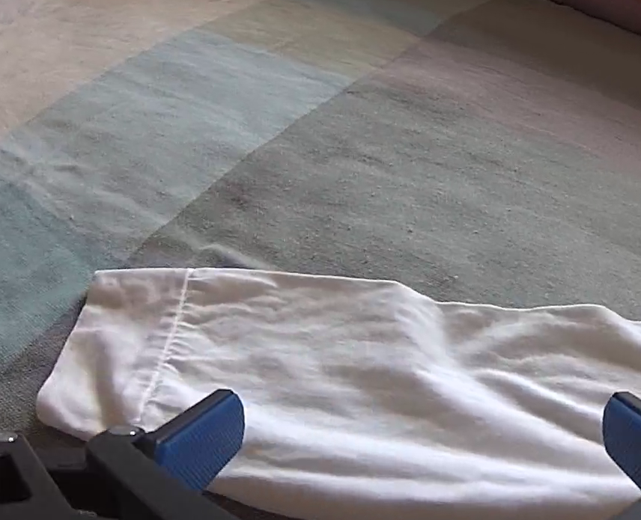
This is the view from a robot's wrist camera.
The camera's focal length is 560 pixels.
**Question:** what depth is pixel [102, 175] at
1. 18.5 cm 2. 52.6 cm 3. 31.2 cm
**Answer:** 3

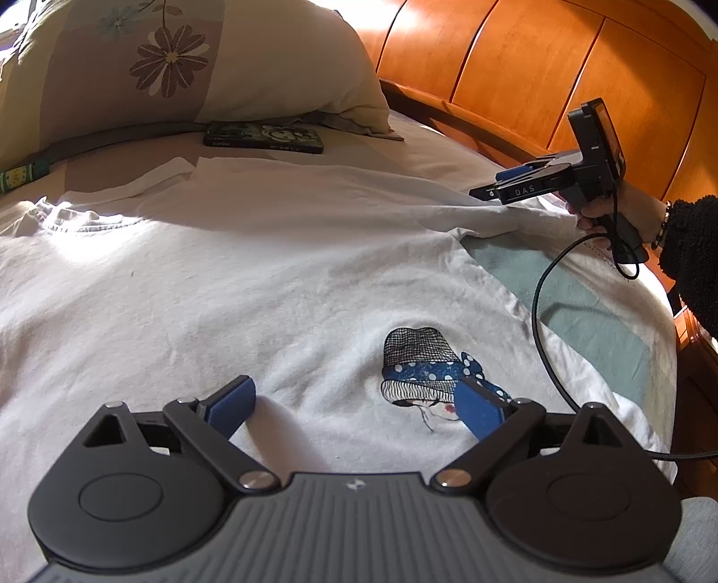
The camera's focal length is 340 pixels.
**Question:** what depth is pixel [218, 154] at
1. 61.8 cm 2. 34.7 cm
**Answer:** 2

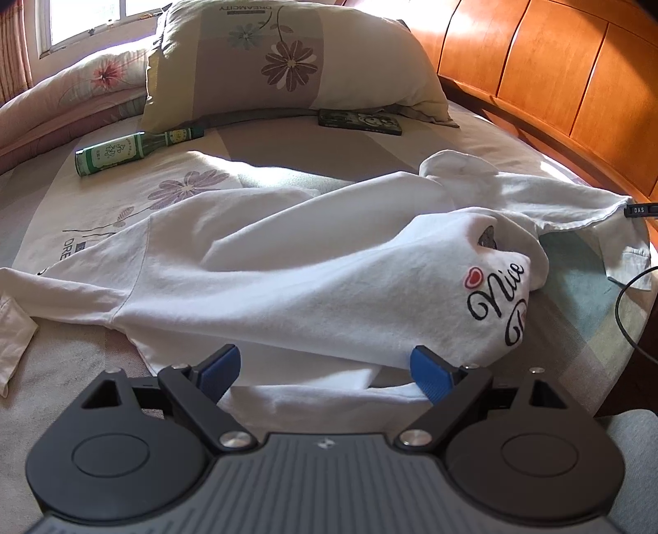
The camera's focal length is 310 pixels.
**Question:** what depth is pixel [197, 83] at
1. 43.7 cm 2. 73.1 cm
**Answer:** 1

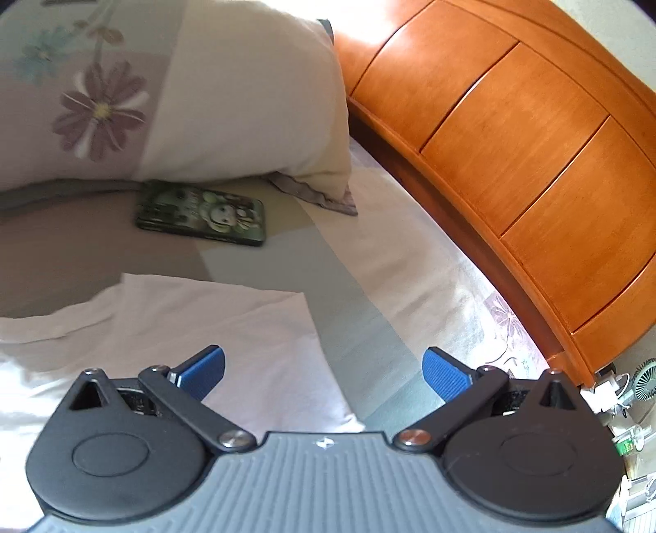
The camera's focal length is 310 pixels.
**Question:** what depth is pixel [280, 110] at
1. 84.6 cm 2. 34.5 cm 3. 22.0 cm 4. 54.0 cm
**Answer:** 2

